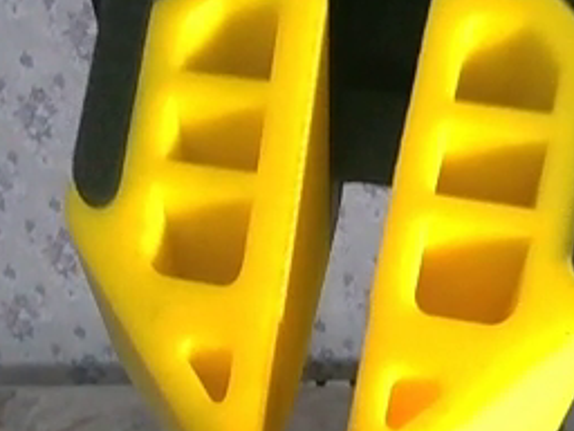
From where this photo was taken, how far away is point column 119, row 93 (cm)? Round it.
Around 10 cm.
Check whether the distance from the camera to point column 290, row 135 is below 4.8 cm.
No.
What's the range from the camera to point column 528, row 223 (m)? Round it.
Around 0.09 m.
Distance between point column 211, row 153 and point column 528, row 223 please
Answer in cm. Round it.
Around 4 cm.
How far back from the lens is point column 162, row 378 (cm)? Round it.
Around 9 cm.
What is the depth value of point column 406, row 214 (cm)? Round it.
Around 9 cm.
